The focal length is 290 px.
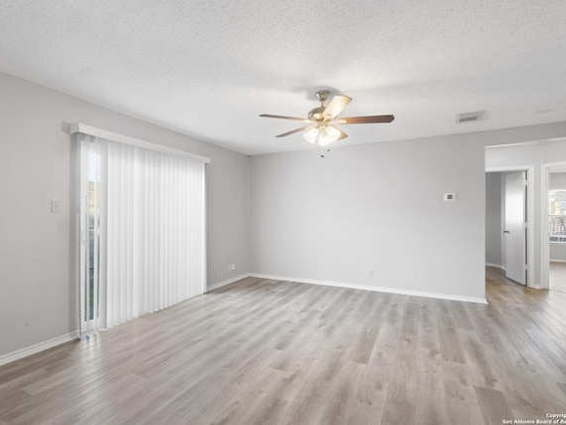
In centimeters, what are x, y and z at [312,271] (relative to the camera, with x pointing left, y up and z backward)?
(-57, -113, -558)

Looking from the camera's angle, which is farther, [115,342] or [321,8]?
[115,342]

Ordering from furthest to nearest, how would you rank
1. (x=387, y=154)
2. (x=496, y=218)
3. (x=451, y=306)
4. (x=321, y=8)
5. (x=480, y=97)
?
(x=496, y=218)
(x=387, y=154)
(x=451, y=306)
(x=480, y=97)
(x=321, y=8)

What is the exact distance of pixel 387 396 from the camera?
6.99 feet

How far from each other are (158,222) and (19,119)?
1.88 meters

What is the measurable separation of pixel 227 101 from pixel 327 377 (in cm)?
287

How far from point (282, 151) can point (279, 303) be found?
2.97 m

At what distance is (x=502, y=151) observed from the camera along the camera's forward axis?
555cm

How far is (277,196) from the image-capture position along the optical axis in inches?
233

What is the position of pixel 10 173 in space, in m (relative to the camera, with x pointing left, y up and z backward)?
(2.48, 0.35, -2.49)

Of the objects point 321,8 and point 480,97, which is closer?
point 321,8

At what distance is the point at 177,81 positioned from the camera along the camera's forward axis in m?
2.67

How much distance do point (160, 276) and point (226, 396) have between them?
7.81 ft

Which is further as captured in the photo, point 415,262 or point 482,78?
point 415,262

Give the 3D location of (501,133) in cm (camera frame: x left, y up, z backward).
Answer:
(-321, 116, -438)

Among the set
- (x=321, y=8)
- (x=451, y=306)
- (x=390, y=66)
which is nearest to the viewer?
(x=321, y=8)

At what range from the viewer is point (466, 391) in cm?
221

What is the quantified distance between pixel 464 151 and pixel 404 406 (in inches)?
156

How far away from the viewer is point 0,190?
243 cm

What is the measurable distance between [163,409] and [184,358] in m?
0.69

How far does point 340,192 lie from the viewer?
17.7 feet

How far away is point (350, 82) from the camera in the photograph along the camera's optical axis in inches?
108

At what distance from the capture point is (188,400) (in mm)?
2022
